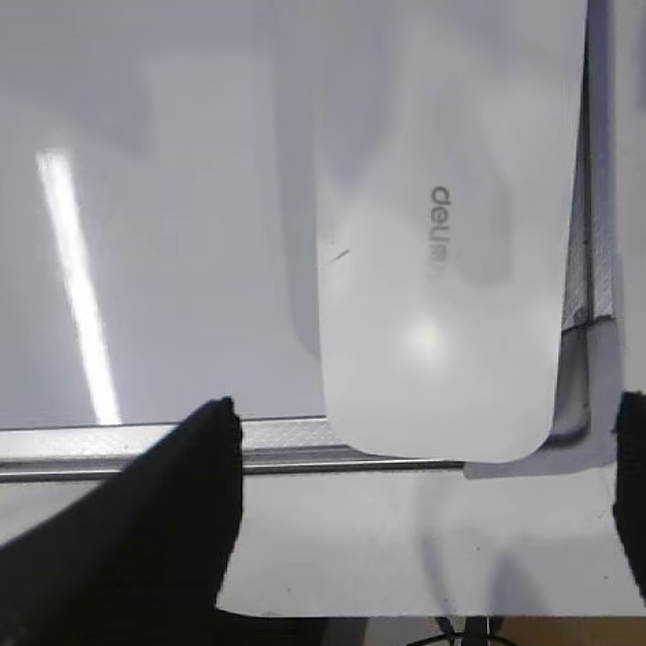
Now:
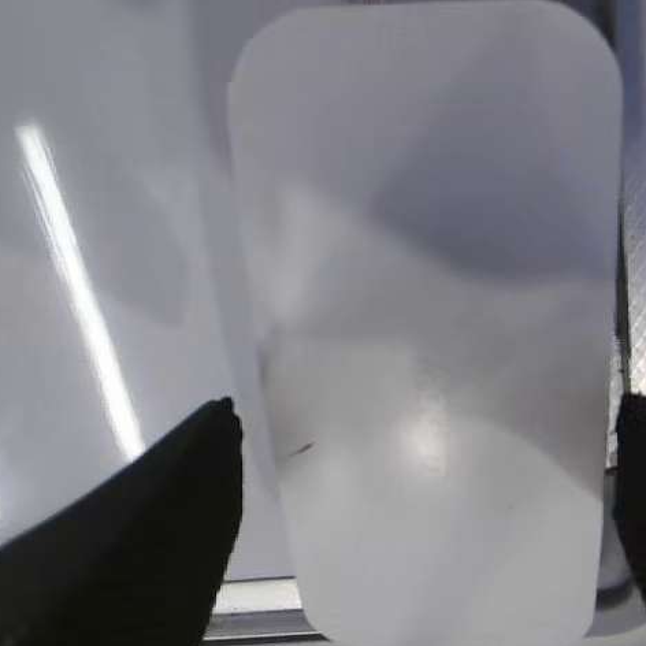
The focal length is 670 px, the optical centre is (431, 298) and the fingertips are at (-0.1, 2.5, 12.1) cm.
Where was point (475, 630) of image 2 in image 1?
[460, 431]
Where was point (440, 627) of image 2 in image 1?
[435, 427]
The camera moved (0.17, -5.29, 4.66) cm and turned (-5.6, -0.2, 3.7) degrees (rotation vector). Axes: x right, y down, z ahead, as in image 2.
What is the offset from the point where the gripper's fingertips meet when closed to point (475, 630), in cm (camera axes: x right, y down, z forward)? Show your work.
Match in image 1: (460, 431)
Lens distortion: small
Without the rotation = (460, 431) rotated by (5.6, 0.2, -3.7) degrees = (468, 362)
Disparity in y = 362 - 630 = -268 px
Pixels from centre = 362 - 298 = 64 px
Depth = (focal length * move down - pixels from centre * move ahead) / disparity = (670 * (-5.29) - 64 * 4.66) / (-268) = (-3544.3 - 298.24) / (-268) = -3842.54 / (-268) = 14.3 cm
Right of the camera = (x - centre x) * depth / focal length = (475 - 431) * 14.3 / 670 = 0.9 cm
Down from the camera = (y - centre y) * depth / focal length = (630 - 298) * 14.3 / 670 = 7.1 cm
From the fingertips = (right, down, depth) - fingertips = (0.9, 7.1, 14.3) - (-0.1, 2.5, 12.1) = (1.0, 4.6, 2.2) cm
Would closing now pinch that exact spot? no
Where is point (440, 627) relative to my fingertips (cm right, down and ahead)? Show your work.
Match in image 1: (435, 427)
Lens distortion: small
Without the rotation = (435, 427) rotated by (5.6, 0.2, -3.7) degrees = (443, 360)
Disparity in y = 360 - 627 = -267 px
Pixels from centre = 360 - 298 = 62 px
Depth = (focal length * move down - pixels from centre * move ahead) / disparity = (670 * (-5.29) - 62 * 4.66) / (-267) = (-3544.3 - 288.92) / (-267) = -3833.22 / (-267) = 14.4 cm
Right of the camera = (x - centre x) * depth / focal length = (440 - 431) * 14.4 / 670 = 0.2 cm
Down from the camera = (y - centre y) * depth / focal length = (627 - 298) * 14.4 / 670 = 7.1 cm
From the fingertips = (right, down, depth) - fingertips = (0.2, 7.1, 14.4) - (-0.1, 2.5, 12.1) = (0.3, 4.6, 2.3) cm
Would closing now pinch that exact spot? no
